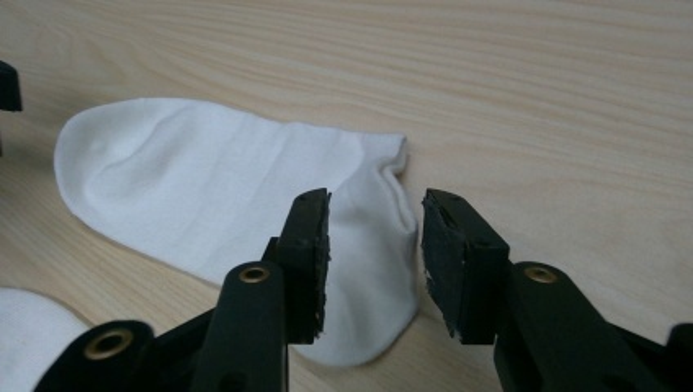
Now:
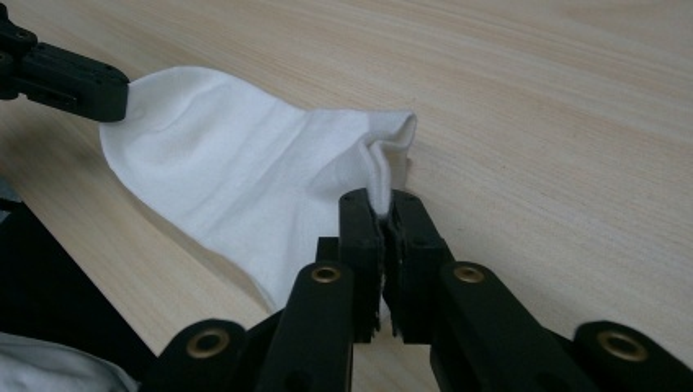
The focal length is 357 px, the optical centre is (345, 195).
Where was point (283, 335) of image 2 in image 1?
on the gripper
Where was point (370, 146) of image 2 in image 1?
moved
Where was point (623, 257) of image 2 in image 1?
out of view
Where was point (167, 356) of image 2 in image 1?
on the gripper
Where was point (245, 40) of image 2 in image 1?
[66, 209]
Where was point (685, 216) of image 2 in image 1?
out of view
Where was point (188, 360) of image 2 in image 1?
on the gripper
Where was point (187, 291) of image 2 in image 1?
out of view
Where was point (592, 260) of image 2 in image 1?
out of view
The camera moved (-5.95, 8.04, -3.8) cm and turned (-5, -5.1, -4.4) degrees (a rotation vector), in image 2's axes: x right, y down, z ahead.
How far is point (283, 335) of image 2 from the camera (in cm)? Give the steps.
Match in image 1: it moves with the camera, so can't triangulate
Depth ≈ 5.5 cm
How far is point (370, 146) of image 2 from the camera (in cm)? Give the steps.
Match in image 1: it moved, so can't triangulate
Depth ≈ 11.6 cm
